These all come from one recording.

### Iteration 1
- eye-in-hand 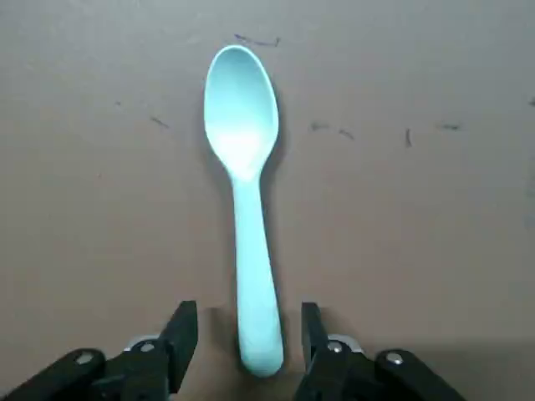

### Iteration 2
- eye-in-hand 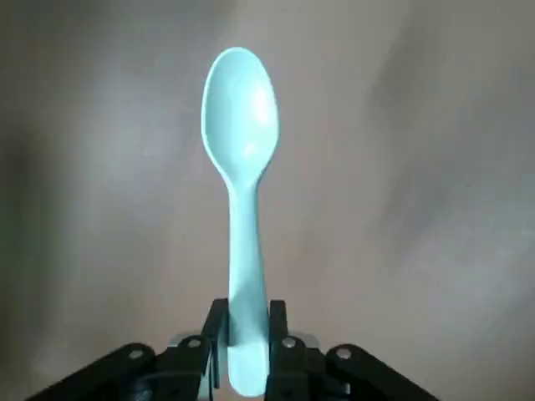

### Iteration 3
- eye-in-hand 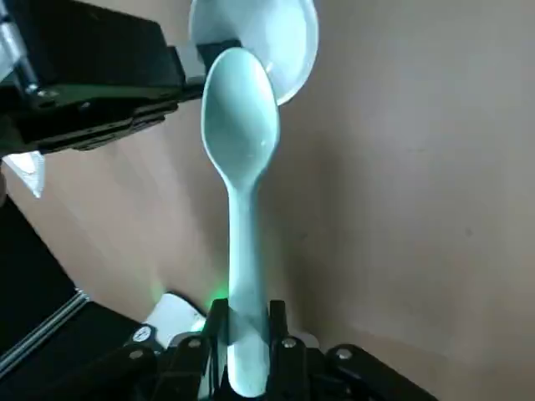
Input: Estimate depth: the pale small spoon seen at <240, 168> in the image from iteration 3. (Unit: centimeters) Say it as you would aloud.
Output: Sixteen centimetres
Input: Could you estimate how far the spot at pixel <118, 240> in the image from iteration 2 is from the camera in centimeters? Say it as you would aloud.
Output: Thirty-four centimetres
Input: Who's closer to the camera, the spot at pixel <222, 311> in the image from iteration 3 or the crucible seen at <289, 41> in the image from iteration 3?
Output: The spot at pixel <222, 311> in the image from iteration 3
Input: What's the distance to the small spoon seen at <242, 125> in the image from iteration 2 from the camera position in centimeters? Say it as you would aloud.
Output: Fourteen centimetres
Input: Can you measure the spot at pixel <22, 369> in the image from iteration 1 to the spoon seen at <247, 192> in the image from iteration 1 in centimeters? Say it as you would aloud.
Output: Sixteen centimetres
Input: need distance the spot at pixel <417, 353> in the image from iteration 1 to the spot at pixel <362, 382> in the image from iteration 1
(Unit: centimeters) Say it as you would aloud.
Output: Eight centimetres
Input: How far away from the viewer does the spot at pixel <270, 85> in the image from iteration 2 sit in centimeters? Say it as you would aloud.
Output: Fourteen centimetres
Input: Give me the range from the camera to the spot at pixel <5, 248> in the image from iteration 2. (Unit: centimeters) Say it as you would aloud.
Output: Thirty-seven centimetres
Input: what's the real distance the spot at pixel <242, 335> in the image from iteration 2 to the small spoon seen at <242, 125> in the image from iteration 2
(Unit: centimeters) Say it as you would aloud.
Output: Nine centimetres
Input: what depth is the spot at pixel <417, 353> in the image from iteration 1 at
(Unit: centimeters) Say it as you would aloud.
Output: Sixteen centimetres
